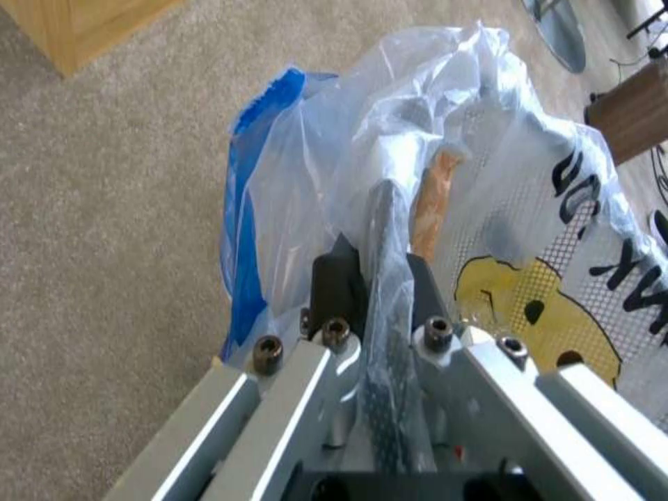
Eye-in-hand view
Looking at this photo, is pixel x=57, y=197 or pixel x=500, y=271 farther from where the picture was taken? Reply in plain English. -> Comparing how far pixel x=57, y=197 and pixel x=500, y=271 are from the camera, the farther is pixel x=57, y=197.
What's the z-distance of pixel x=172, y=40 from the camera (centimeters)? Reply in plain English. -> The z-distance from the camera to pixel x=172, y=40 is 54.1 cm.
Find the depth of pixel x=329, y=197. Give it in centimeters. Reply in plain English. -> The depth of pixel x=329, y=197 is 15.3 cm.
From where this photo was taken, how far away is pixel x=625, y=97 (centimeters)? Reply in plain English. -> From the look of it, pixel x=625, y=97 is 128.0 cm from the camera.
